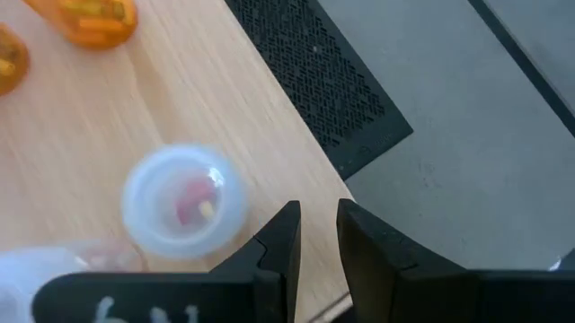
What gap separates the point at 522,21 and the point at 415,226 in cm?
116.8

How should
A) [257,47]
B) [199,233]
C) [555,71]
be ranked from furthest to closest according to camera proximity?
[555,71] → [257,47] → [199,233]

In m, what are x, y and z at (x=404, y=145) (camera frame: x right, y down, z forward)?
(0.465, -0.076, 1.212)

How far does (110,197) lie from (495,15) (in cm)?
181.0

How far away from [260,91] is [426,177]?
1.19 meters

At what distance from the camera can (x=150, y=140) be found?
14.2 centimetres

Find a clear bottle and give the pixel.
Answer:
[184, 201]

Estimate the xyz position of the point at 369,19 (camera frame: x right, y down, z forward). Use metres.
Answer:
(0.345, -0.651, 1.303)

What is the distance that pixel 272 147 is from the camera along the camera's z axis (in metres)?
0.15

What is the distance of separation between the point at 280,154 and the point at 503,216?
138.6 centimetres

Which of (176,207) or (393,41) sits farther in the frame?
(393,41)

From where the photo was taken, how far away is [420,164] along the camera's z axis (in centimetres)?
120.3

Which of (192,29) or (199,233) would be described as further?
(192,29)

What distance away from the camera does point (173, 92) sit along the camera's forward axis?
148mm

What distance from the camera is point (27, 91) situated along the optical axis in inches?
5.48

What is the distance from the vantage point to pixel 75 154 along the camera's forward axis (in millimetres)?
136

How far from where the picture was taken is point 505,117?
129.3 cm

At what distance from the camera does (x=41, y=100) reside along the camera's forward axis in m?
0.14
